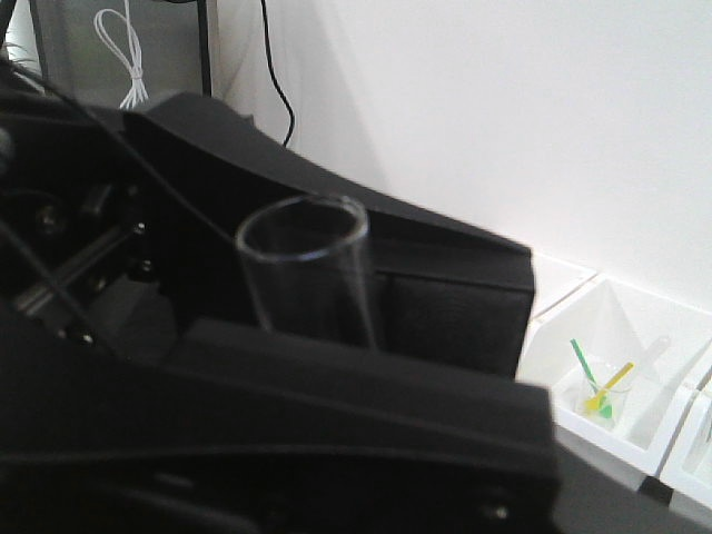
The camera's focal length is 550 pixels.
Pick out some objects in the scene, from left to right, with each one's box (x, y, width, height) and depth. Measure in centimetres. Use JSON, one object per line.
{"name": "white cable bundle", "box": [93, 0, 56, 109], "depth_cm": 98.0}
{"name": "white plastic bin", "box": [517, 275, 195, 212], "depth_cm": 64.9}
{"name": "white plastic bin", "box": [531, 253, 65, 66], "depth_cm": 74.0}
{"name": "yellow plastic spoon", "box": [585, 362, 49, 50], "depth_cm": 60.2}
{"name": "white plastic bin", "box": [661, 384, 51, 126], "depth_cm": 48.3}

